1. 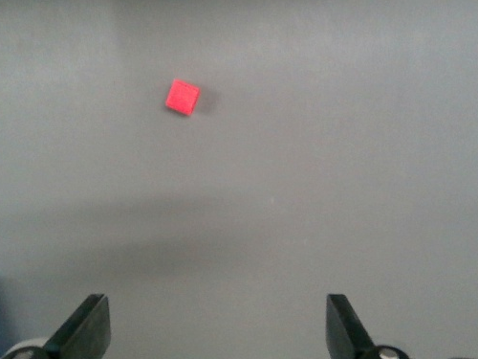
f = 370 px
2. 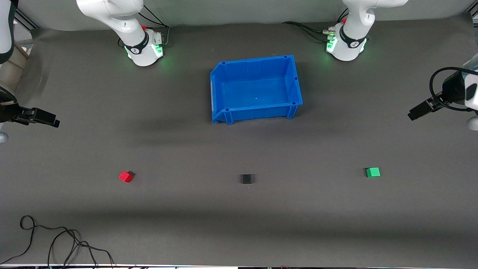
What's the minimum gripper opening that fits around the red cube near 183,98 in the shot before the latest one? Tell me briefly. Maybe 4.0 cm.
